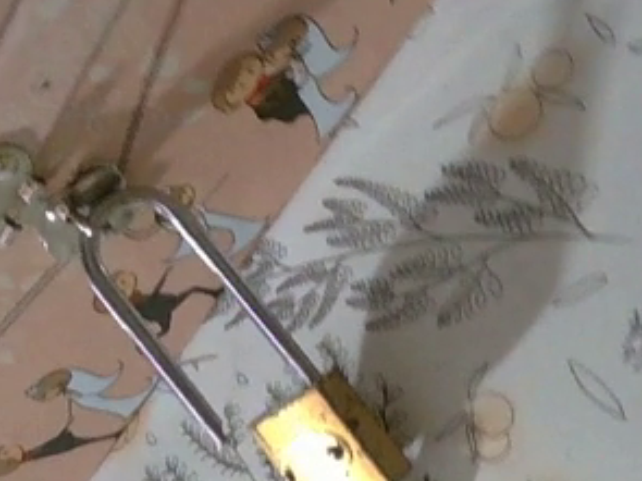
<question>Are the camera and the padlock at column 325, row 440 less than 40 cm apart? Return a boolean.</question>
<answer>True</answer>
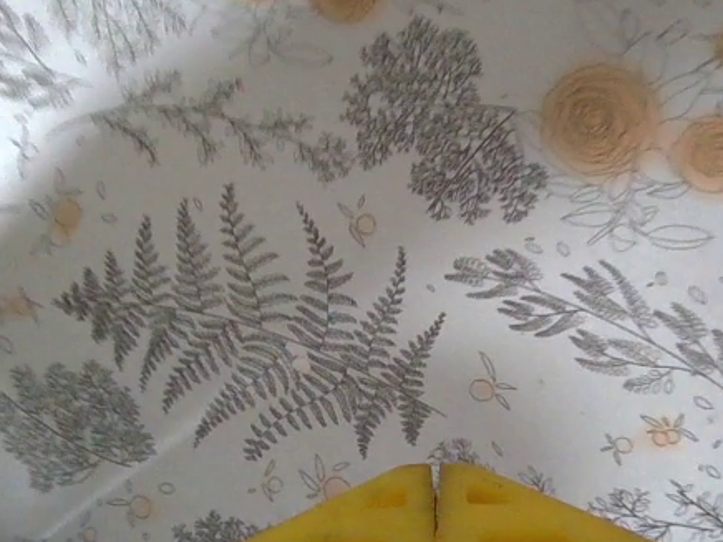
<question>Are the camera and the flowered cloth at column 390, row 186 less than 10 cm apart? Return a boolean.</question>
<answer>False</answer>
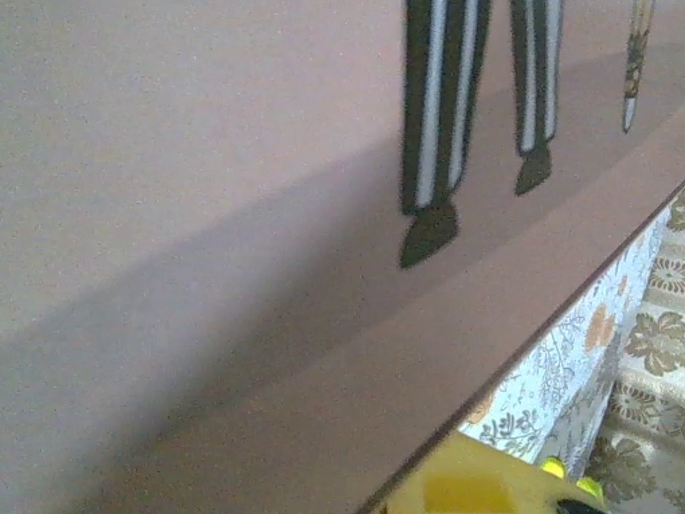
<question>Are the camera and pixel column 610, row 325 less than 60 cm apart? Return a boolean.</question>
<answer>True</answer>
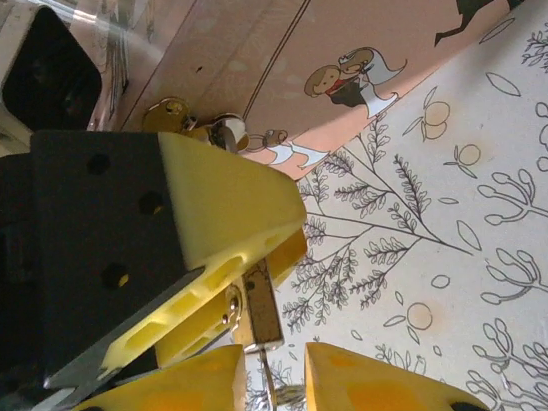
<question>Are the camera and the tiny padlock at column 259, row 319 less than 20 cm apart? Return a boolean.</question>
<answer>True</answer>
